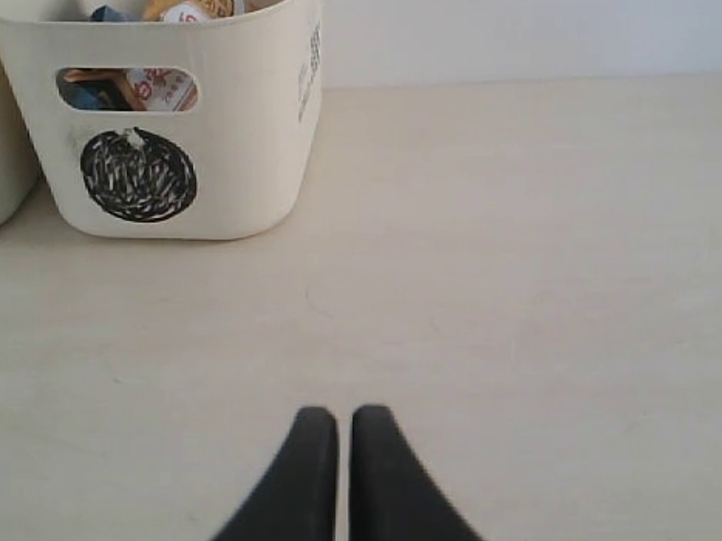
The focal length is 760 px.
> I need to know which of the spot at pixel column 509, row 108 and the spot at pixel column 452, row 404 is farther from the camera. Answer in a sentence.
Of the two, the spot at pixel column 509, row 108 and the spot at pixel column 452, row 404, the farther is the spot at pixel column 509, row 108.
> Estimate the real-world distance between the spot at pixel column 653, row 343 and the spot at pixel column 268, row 357. Answer in a sentence.
A string stretched from the spot at pixel column 653, row 343 to the spot at pixel column 268, row 357 would measure 19.6 centimetres.
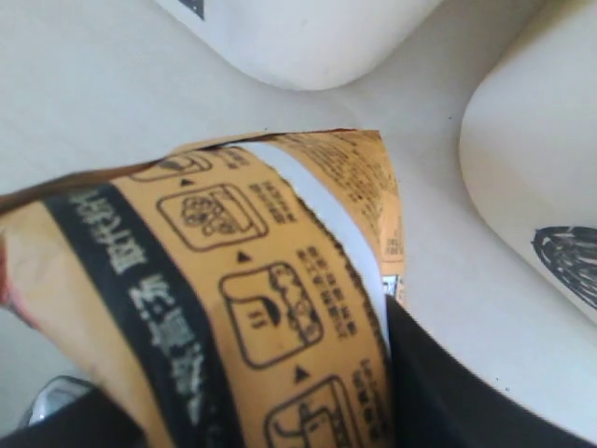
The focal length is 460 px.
> I need to know which of the spot at pixel column 556, row 375 and the spot at pixel column 367, row 352 is farther from the camera. Answer in a sentence.
Of the two, the spot at pixel column 556, row 375 and the spot at pixel column 367, row 352, the farther is the spot at pixel column 556, row 375.
> Estimate the real-world distance between the spot at pixel column 481, row 409 and the spot at pixel column 68, row 284. Answer in a sentence.
A string stretched from the spot at pixel column 481, row 409 to the spot at pixel column 68, row 284 would measure 6.1 centimetres.
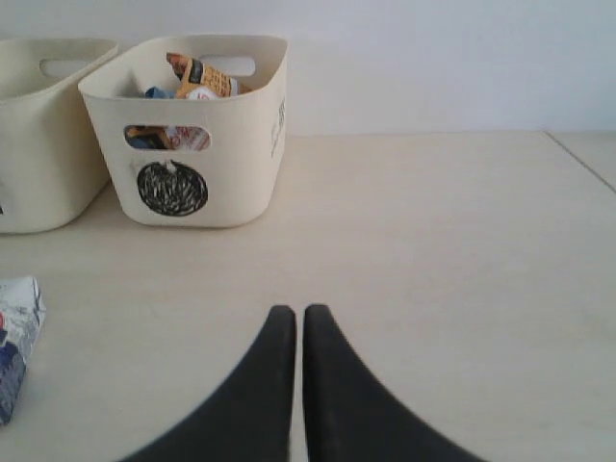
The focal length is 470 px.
> I need to know which of the spot at pixel column 581, row 317 and the spot at pixel column 521, row 385 is farther from the camera. Answer in a sentence.
Of the two, the spot at pixel column 581, row 317 and the spot at pixel column 521, row 385, the farther is the spot at pixel column 581, row 317.
> Estimate the real-world distance between the spot at pixel column 86, row 141 and the spot at pixel column 581, row 317. Answer in a sentence.
A string stretched from the spot at pixel column 86, row 141 to the spot at pixel column 581, row 317 would measure 47.9 centimetres.
